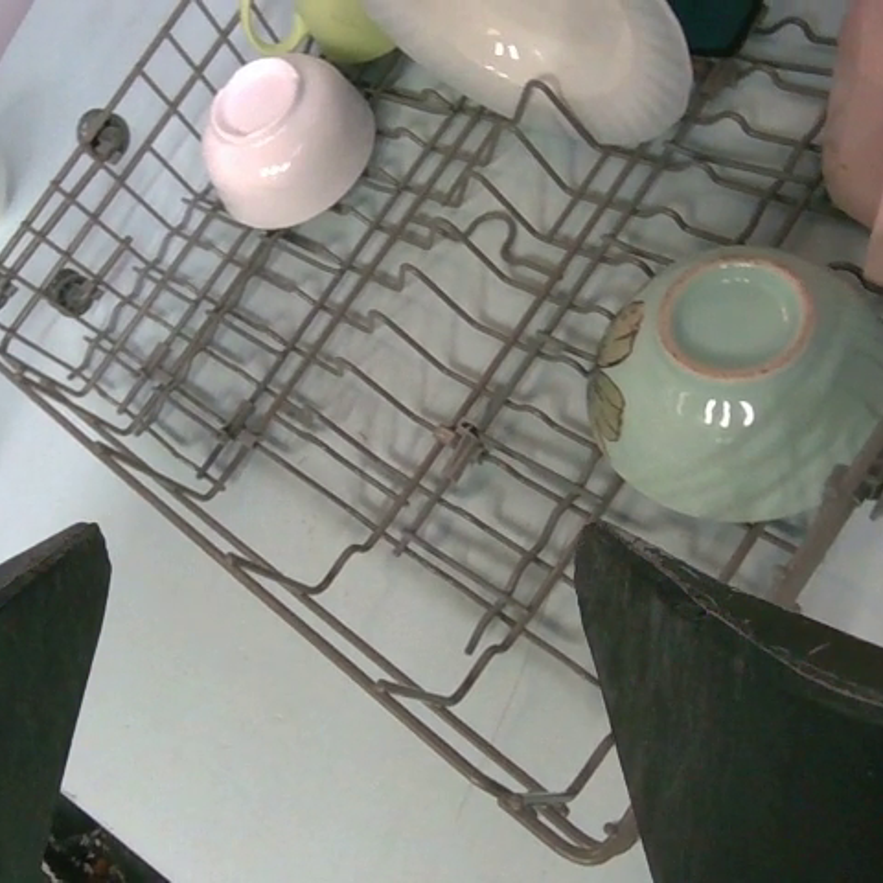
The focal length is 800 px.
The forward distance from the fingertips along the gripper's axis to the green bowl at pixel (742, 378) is 0.112 m.
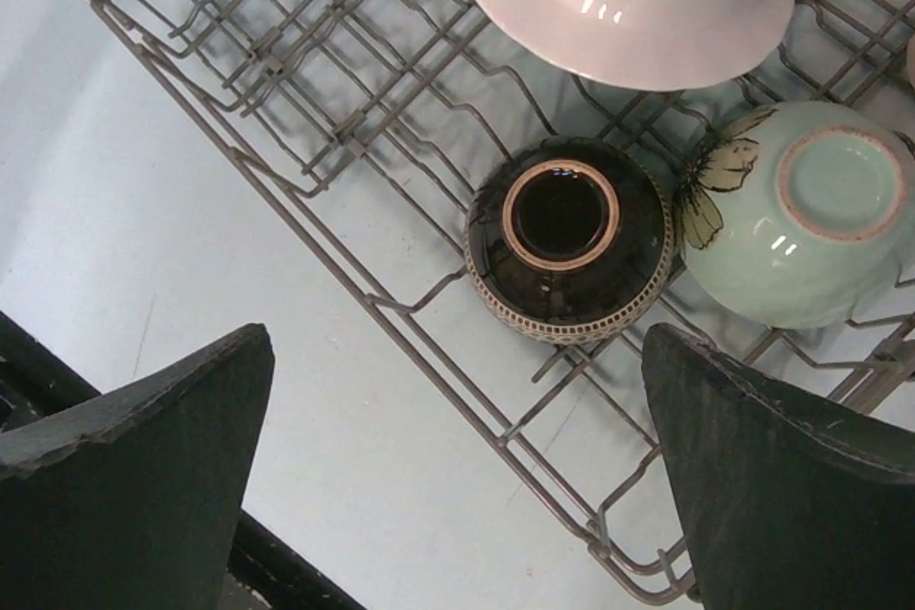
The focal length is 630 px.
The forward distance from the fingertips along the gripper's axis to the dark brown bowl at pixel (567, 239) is 0.112 m.
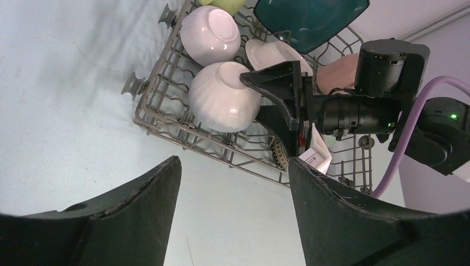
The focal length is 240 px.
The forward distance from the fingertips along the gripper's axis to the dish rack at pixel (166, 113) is 0.178 m.
